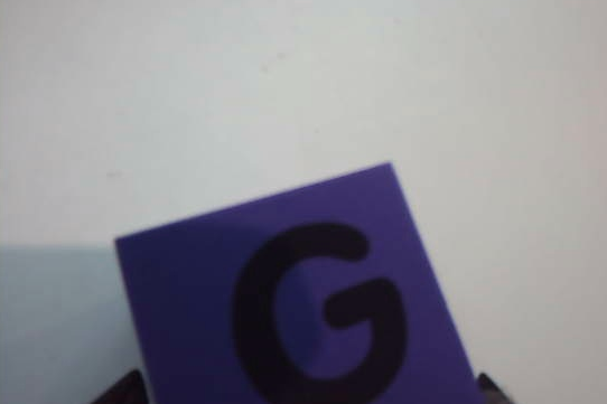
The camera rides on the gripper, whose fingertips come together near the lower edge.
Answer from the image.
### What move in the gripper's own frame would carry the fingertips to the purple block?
Left 0.0 inches / up 0.7 inches / back 0.2 inches

